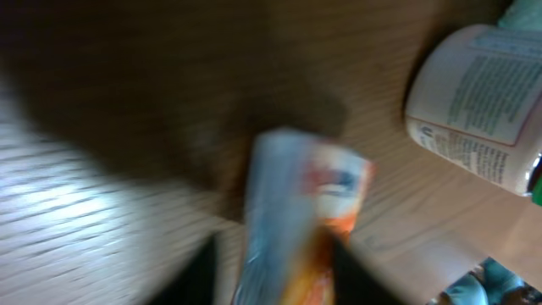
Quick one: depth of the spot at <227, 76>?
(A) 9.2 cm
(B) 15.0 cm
A
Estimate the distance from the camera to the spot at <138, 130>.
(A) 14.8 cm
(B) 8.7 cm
B
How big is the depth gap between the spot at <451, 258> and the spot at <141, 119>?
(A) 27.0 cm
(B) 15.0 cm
A
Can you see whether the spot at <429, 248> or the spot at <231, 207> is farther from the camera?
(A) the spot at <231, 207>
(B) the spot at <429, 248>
B
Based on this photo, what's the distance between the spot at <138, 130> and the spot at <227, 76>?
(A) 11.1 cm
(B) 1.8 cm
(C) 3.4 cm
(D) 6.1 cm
C
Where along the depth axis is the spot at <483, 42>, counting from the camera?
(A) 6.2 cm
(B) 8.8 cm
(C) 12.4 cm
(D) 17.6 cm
C
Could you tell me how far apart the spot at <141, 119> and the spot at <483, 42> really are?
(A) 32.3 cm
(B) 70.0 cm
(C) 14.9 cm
C
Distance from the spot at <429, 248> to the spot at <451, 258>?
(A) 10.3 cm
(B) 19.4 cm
A
